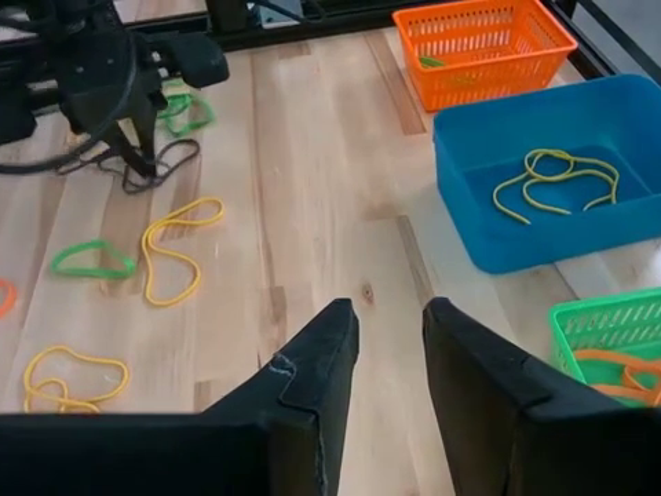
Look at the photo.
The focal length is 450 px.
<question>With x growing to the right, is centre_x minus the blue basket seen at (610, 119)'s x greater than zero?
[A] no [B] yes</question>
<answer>[A] no</answer>
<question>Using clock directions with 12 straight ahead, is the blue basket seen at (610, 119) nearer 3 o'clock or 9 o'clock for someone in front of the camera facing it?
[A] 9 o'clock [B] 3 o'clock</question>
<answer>[A] 9 o'clock</answer>
